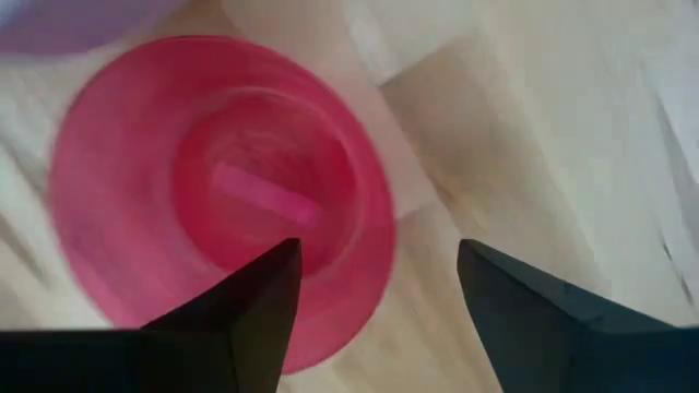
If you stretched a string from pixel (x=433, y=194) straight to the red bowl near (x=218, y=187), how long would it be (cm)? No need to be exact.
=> Approximately 10 cm.
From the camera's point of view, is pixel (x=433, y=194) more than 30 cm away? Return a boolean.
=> false
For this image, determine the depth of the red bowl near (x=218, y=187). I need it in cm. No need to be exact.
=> Looks like 17 cm.
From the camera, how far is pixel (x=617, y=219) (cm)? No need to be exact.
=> About 16 cm.
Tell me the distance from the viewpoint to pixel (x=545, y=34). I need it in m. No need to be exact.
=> Somewhere near 0.14 m.
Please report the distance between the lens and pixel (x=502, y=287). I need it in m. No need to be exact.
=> 0.08 m or so.
